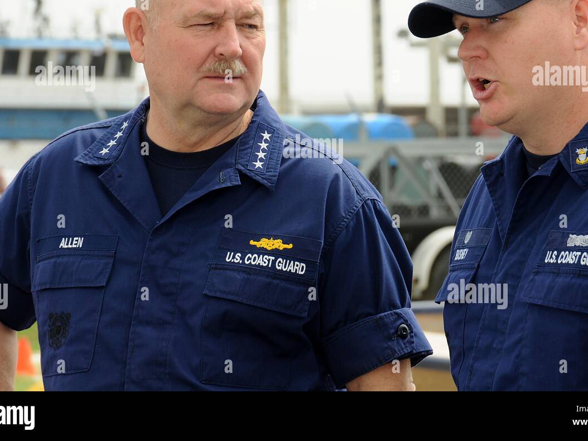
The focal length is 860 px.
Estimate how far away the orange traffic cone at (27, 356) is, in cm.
774.6
